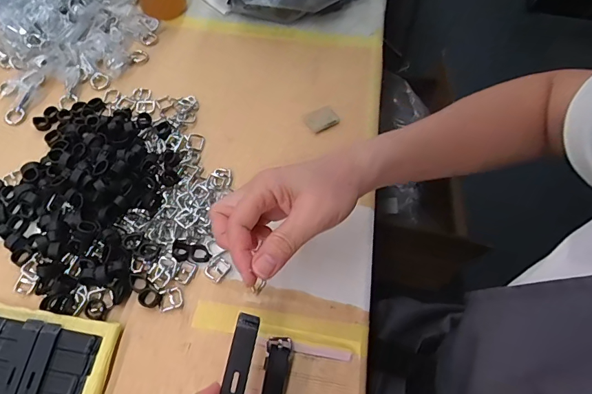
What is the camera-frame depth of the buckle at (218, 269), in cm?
38.9
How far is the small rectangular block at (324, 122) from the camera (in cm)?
48.7
